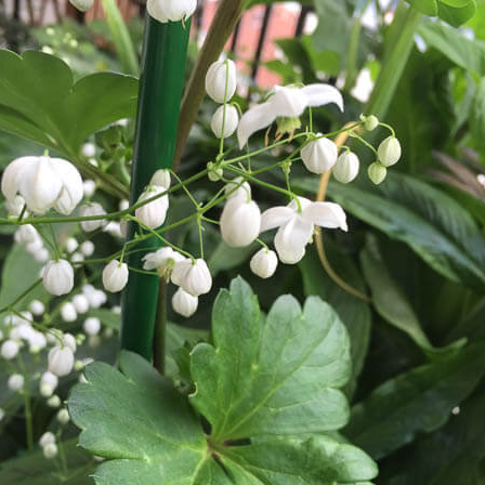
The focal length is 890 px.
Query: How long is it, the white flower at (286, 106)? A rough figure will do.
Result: 2 cm or so.
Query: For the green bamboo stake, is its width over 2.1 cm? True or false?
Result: False
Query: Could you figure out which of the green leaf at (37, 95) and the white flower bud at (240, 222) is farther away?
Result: The more distant is the green leaf.
